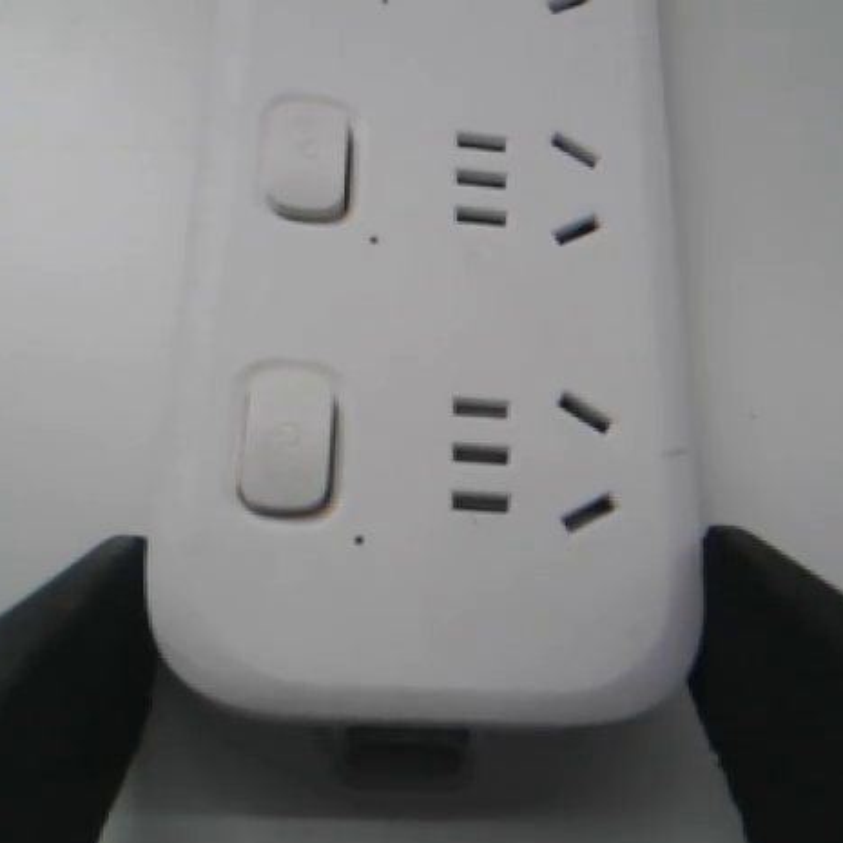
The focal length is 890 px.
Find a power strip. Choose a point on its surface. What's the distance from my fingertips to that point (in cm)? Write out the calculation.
Where the fingertips would meet: pixel (428, 632), depth: about 12.0 cm
Power strip: pixel (428, 512), depth: about 11.3 cm
Forward = object depth - fingertip depth = 11.3 - 12.0 = -0.7 cm
Right of the fingertips: about 0.0 cm
Down from the fingertips: about -1.7 cm
Distance = sqrt(forward^2 + right^2 + down^2) = sqrt((-0.7)^2 + 0.0^2 + (-1.7)^2) = 1.8 cm
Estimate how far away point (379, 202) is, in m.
0.13
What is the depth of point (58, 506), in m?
0.14
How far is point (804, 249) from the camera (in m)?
0.17
